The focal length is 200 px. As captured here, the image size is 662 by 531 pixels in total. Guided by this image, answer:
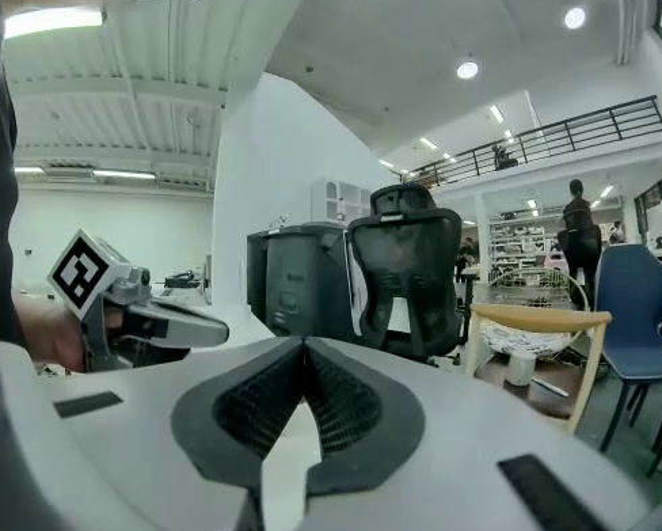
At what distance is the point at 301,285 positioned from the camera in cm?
124.3

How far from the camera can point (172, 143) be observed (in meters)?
2.275

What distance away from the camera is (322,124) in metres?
2.871

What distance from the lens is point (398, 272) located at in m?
0.968

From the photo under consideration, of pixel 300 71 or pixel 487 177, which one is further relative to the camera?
pixel 487 177

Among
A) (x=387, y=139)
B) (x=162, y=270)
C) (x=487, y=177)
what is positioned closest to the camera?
(x=162, y=270)

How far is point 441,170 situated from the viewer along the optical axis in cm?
565.5

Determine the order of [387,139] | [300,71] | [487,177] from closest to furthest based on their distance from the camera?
[300,71] → [487,177] → [387,139]

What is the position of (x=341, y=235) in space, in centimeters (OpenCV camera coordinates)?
(7.0, -19.8, 135.8)

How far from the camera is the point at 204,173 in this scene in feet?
10.990

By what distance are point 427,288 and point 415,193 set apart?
1.400ft

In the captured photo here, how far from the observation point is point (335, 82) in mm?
4253

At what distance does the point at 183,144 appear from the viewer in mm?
2392

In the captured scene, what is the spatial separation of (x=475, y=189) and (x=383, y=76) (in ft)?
12.628

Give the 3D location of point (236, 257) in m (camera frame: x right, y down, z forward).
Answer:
(-0.684, -0.048, 1.397)

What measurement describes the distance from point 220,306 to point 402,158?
7.247 meters

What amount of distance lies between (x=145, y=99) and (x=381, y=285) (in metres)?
3.044

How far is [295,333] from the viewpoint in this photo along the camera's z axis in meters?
1.277

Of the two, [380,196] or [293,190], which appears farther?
[293,190]

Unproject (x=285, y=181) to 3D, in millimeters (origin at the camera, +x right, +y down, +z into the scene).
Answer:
(-580, -1091, 2467)

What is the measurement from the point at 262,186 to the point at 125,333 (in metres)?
2.429

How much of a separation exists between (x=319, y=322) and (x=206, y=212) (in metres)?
4.032

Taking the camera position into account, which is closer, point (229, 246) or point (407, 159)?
point (229, 246)
